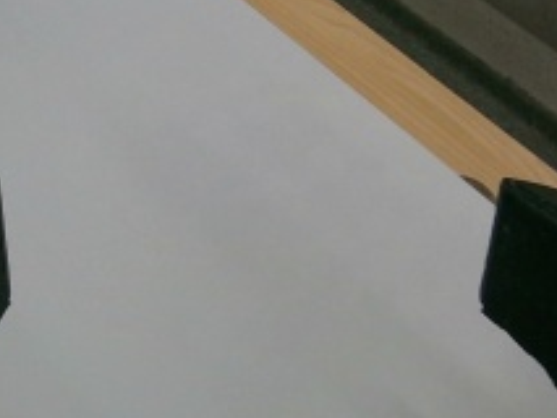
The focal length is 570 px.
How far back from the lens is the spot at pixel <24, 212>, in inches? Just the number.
12.3

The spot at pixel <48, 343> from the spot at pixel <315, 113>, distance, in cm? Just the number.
23.5

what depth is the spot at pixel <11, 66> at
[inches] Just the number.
13.8

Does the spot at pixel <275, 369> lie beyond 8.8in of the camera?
Yes.

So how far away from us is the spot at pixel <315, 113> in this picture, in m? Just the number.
0.410

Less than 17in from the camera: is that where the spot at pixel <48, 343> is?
Yes.

